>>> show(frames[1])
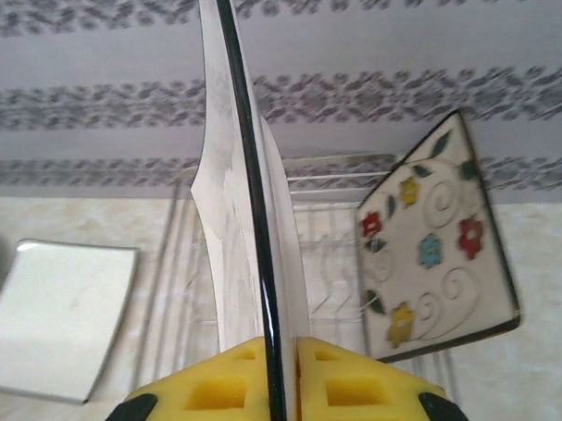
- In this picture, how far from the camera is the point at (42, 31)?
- 36.3 cm
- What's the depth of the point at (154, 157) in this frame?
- 52.2 cm
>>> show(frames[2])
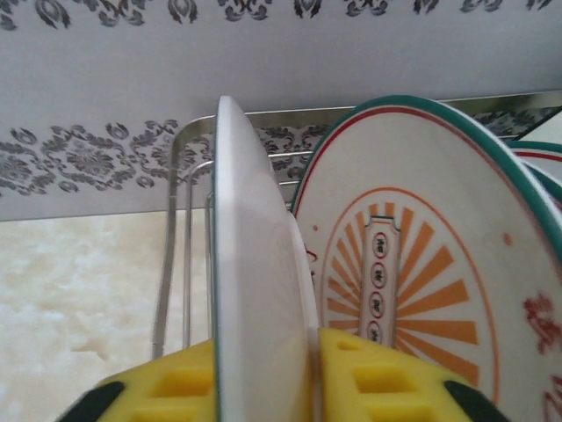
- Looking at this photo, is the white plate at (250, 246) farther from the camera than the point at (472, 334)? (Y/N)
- N
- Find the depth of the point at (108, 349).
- 25.1 cm
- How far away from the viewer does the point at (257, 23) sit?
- 17.1 cm
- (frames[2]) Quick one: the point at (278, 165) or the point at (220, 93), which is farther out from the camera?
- the point at (278, 165)
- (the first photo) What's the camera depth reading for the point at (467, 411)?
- 40.4 cm
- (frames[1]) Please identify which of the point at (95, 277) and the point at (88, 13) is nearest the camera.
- the point at (88, 13)
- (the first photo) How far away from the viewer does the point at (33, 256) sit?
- 60.2 cm
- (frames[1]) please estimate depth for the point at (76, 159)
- 55.1 cm
